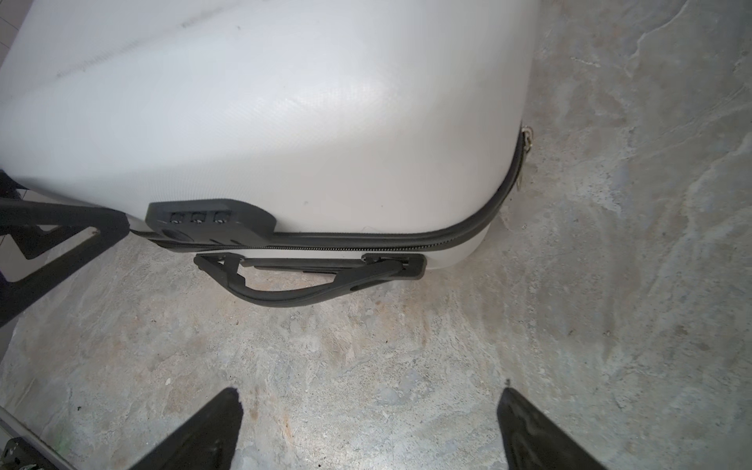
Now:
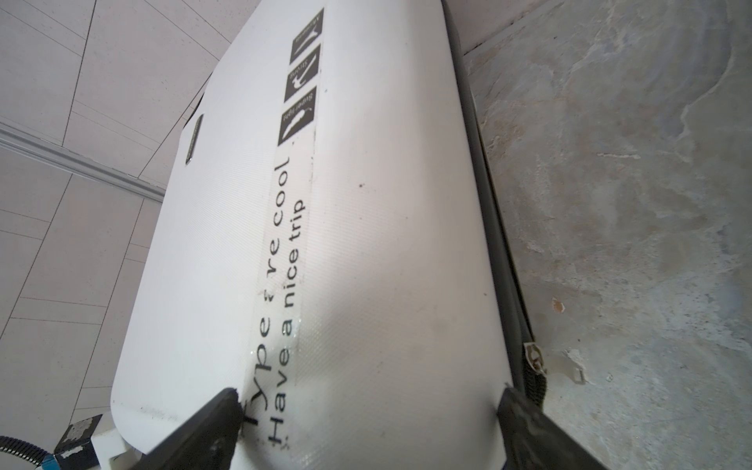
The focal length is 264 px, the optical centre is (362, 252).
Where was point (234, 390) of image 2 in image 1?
moved
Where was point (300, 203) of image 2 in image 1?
out of view
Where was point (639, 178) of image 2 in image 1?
[594, 82]
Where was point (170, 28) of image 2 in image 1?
out of view
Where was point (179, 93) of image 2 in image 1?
out of view
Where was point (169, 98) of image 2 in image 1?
out of view
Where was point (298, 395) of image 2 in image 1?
moved
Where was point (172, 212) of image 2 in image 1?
out of view
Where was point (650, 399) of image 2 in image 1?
[547, 241]
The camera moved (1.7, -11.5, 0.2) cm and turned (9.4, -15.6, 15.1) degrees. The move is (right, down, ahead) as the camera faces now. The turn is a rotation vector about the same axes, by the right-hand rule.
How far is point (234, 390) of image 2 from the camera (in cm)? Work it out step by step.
Match in image 1: it moved, so can't triangulate
Estimated depth ≈ 9.1 cm
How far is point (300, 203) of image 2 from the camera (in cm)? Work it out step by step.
Match in image 1: out of view, so can't triangulate
Estimated depth ≈ 10.5 cm
